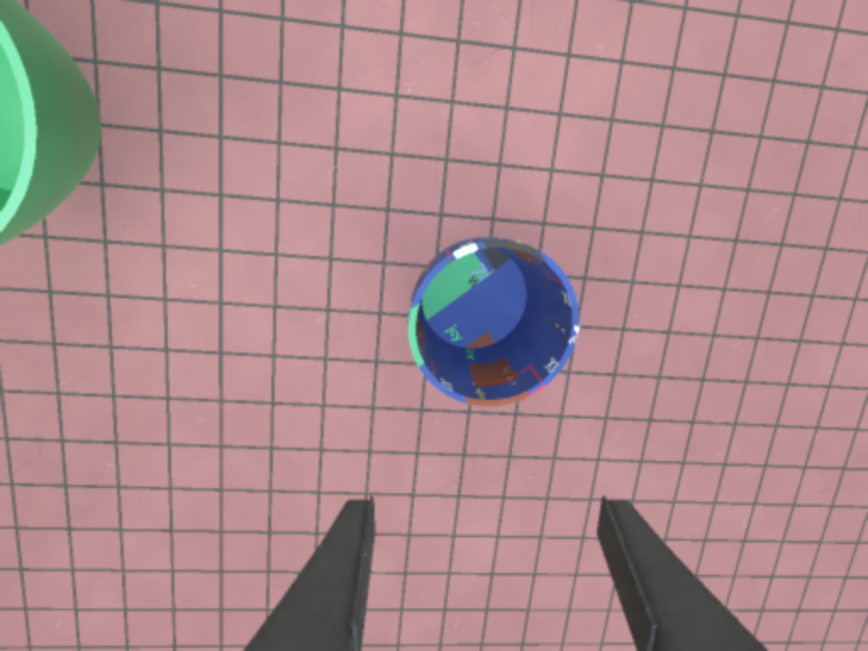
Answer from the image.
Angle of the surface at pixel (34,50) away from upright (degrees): 4
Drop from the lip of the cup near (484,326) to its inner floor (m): 0.035
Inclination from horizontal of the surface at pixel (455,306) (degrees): 0
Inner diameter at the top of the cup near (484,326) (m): 0.048
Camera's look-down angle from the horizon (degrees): 72
